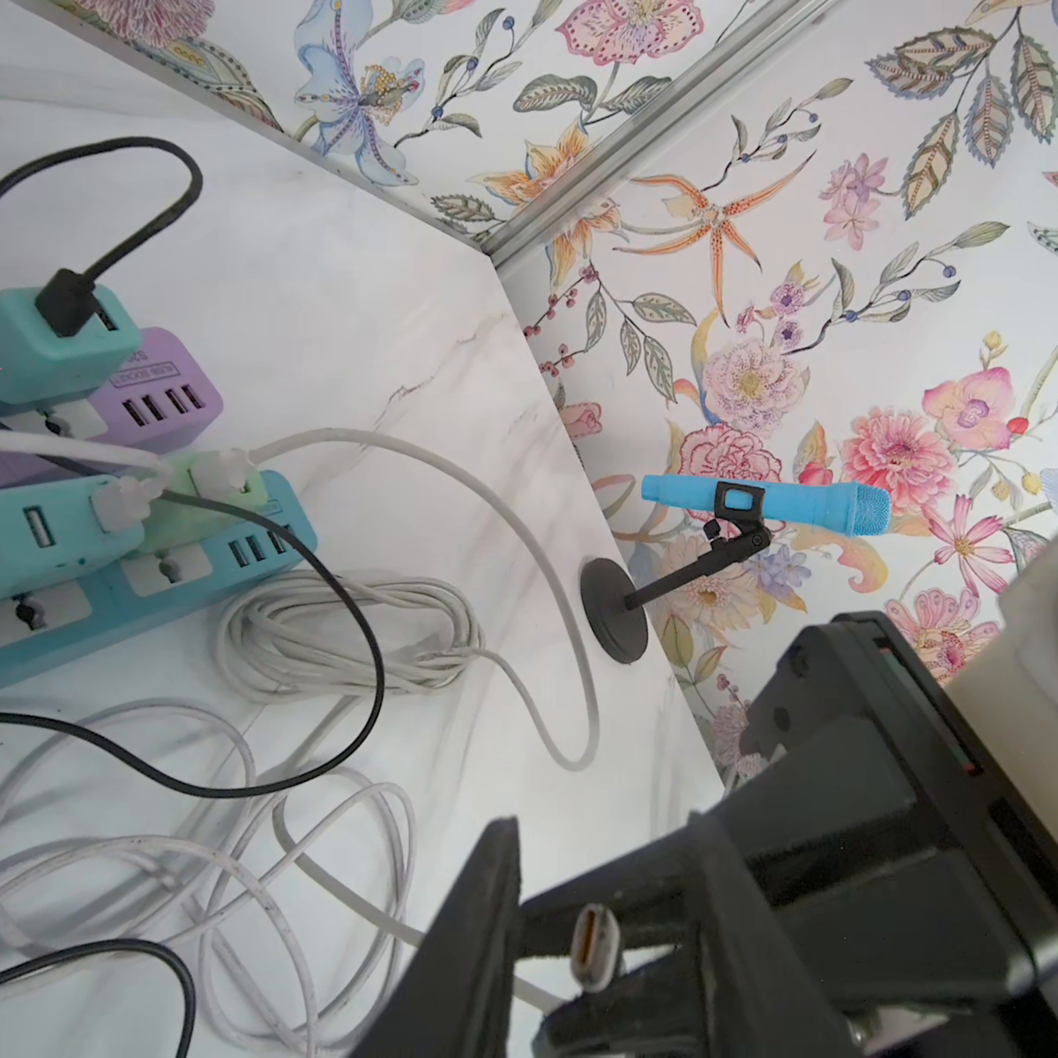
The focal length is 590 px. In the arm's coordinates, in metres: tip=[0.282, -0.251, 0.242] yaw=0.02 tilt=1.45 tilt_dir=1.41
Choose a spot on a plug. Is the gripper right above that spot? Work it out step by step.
Plug: at (597, 947)
Going straight down, the gripper lands at: (606, 851)
Offset right in the picture ~ 0.008 m
Offset up in the picture ~ -0.009 m
Picture right, in the arm's axes = (cos(yaw), sin(yaw)) = (cos(0.02), sin(0.02)) = (1.000, 0.020)
Picture up, in the arm's axes = (-sin(yaw), cos(yaw)) = (-0.020, 1.000)
Move = offset right * picture right + offset up * picture up = 0.008 * (1.000, 0.020) + (-0.009) * (-0.020, 1.000) = (0.008, -0.009) m
New position = tip + move = (0.282, -0.251) + (0.008, -0.009) = (0.290, -0.260) m
Length of the move = sqrt(0.008**2 + (-0.009)**2) = 0.012 m
Lined up (within 0.02 m)? 0.012 < 0.02, so yes
